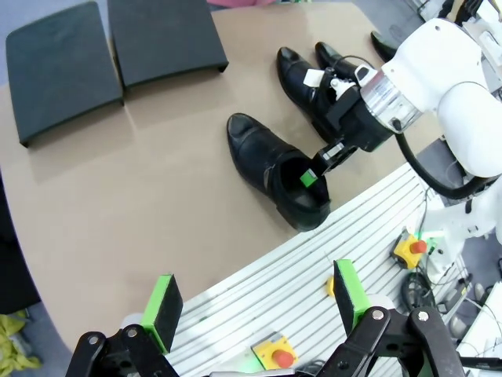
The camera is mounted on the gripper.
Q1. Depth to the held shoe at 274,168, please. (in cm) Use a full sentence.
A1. Looking through the camera, the held shoe at 274,168 is about 45.8 centimeters away.

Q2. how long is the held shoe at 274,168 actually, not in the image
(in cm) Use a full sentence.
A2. The actual length of the held shoe at 274,168 is close to 26.3 centimeters.

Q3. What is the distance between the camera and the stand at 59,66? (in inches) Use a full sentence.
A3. Along the camera's viewing axis, the stand at 59,66 is 15.9 inches out.

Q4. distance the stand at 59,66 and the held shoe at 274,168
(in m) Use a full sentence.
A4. The distance of the stand at 59,66 from the held shoe at 274,168 is about 0.442 meters.

